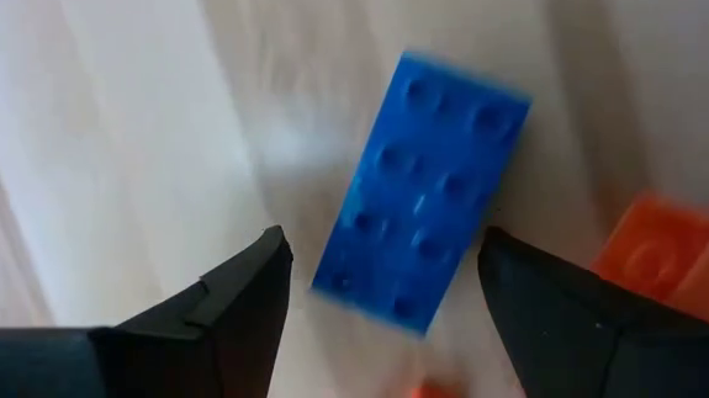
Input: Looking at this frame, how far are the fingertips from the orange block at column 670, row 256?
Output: About 6.5 cm.
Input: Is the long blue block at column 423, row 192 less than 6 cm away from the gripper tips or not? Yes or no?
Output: Yes.
